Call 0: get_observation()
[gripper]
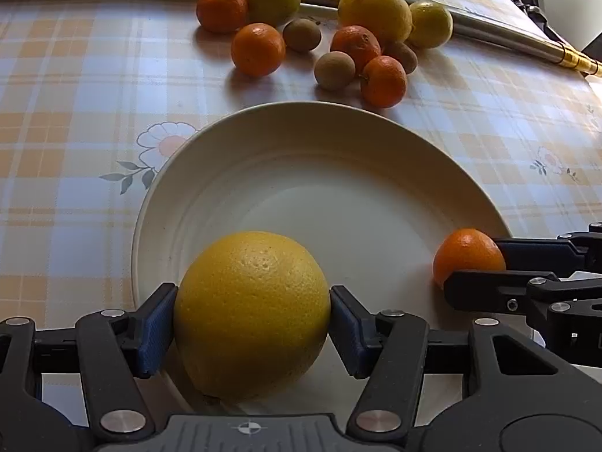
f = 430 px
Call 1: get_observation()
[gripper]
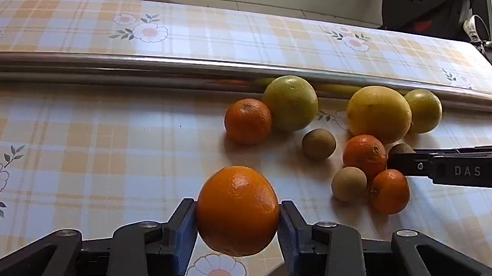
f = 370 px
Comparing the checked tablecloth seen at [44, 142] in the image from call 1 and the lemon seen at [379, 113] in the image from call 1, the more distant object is the lemon.
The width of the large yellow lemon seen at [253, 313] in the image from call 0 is 5 centimeters.
